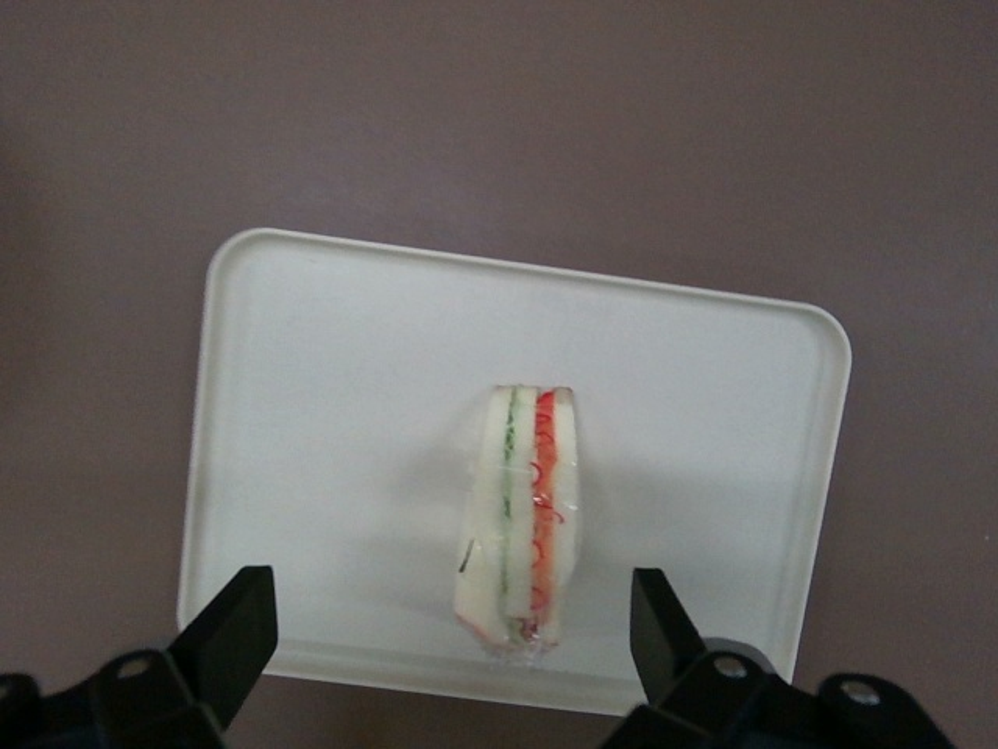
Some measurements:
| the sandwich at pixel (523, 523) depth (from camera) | 12 in |
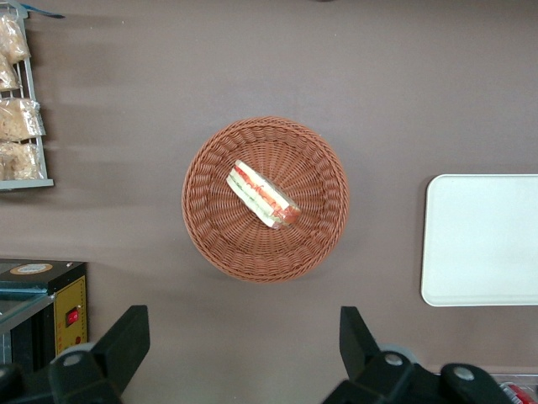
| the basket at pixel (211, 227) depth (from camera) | 24 in |
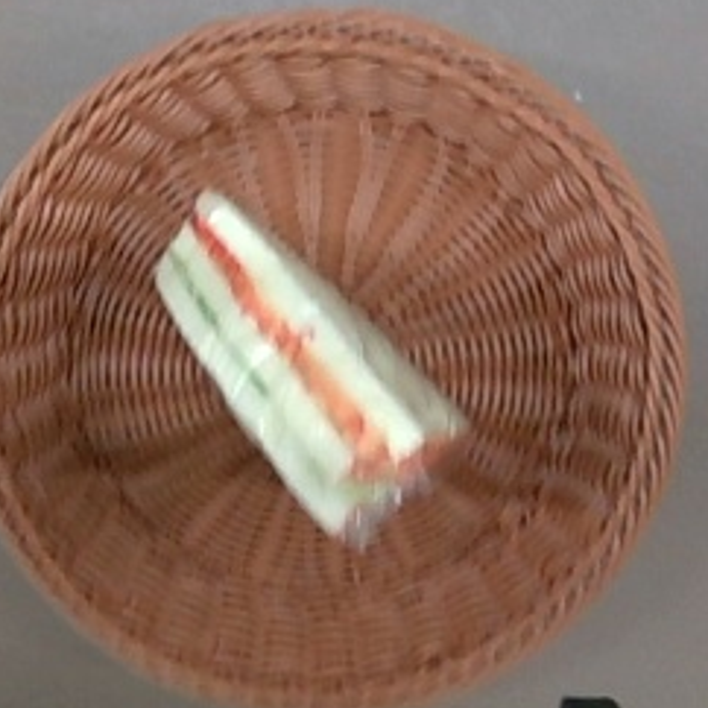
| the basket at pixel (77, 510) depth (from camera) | 20 in |
